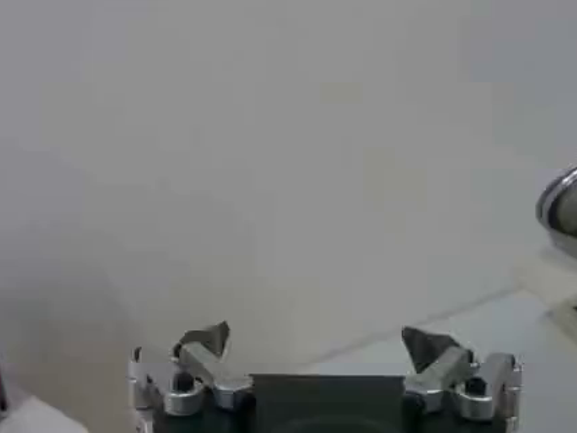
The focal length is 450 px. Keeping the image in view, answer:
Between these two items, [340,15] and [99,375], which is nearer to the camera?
[340,15]

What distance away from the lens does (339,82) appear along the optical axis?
65.6cm

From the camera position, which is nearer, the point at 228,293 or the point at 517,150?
the point at 517,150

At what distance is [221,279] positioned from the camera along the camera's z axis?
0.78 metres

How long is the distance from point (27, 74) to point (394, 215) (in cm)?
64.2

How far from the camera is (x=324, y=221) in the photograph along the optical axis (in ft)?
2.36

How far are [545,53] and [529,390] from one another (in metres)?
0.44

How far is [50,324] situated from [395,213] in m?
0.68

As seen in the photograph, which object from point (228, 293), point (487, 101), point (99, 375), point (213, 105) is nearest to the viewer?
point (487, 101)

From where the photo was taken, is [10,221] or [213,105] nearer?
[213,105]

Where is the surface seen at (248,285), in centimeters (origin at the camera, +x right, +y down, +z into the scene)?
(-6.8, 11.9, 77.1)

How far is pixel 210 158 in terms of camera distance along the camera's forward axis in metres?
0.72

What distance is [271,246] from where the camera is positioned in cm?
74.5

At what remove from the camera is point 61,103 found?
742 mm

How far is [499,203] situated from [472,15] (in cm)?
26.9

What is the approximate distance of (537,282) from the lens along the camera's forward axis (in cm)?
35.0

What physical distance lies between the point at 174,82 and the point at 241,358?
0.49 meters

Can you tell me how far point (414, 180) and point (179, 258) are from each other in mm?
415

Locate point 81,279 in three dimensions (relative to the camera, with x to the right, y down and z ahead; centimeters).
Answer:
(-38.1, 11.7, 82.1)

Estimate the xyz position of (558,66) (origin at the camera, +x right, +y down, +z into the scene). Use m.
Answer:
(0.367, -0.203, 0.596)

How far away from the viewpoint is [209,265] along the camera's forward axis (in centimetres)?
77.2

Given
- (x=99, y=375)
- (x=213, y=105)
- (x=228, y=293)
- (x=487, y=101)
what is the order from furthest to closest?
(x=99, y=375), (x=228, y=293), (x=213, y=105), (x=487, y=101)

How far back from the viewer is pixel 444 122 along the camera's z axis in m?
0.65
